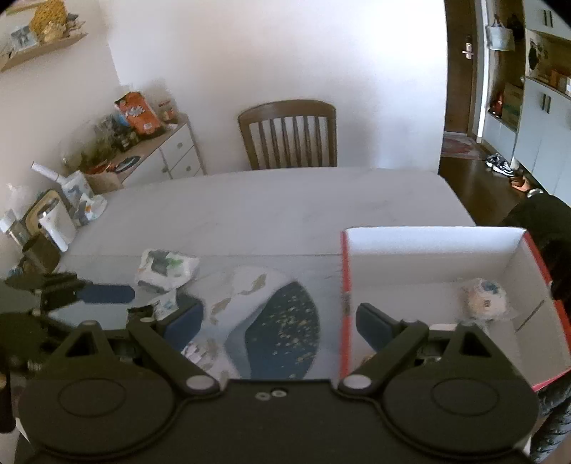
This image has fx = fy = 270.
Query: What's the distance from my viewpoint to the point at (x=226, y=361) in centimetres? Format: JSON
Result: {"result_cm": 32}
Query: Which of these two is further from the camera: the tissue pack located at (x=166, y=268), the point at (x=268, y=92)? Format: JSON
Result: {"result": "point at (x=268, y=92)"}
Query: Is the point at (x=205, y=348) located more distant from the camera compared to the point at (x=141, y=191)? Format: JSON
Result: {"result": false}
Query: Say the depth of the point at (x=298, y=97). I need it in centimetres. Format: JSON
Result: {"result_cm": 108}
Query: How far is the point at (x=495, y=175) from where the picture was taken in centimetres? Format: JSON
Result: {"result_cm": 179}
